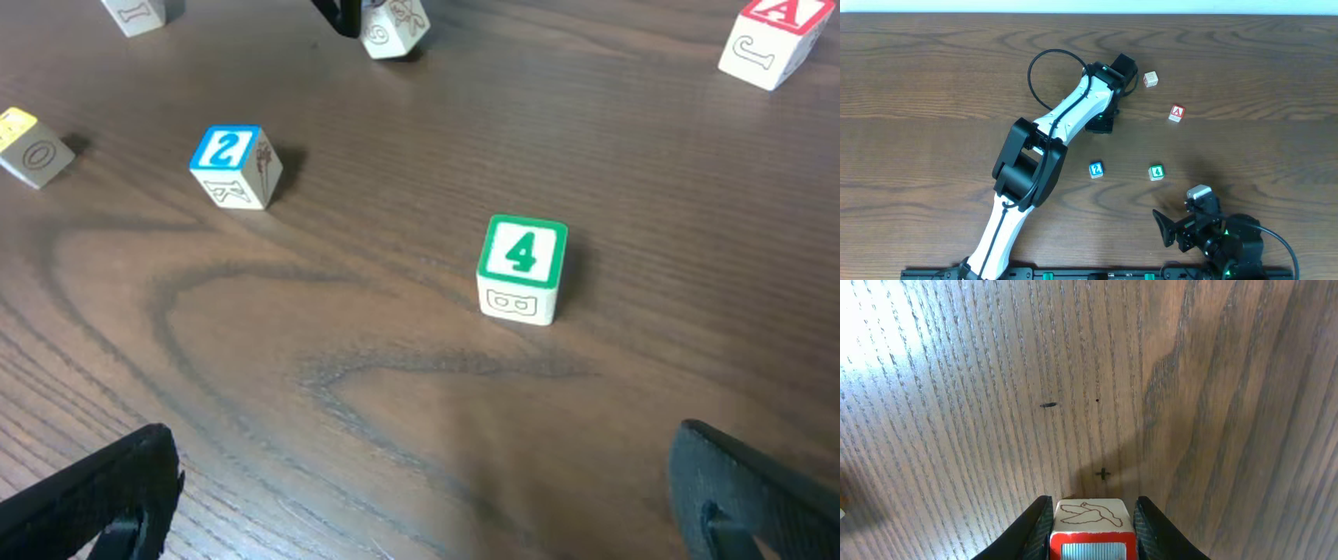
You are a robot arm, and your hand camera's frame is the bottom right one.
Tell me the distance from the viewpoint to the block near [1089, 533]. Measure in cm. Leave out the unit.

8.4

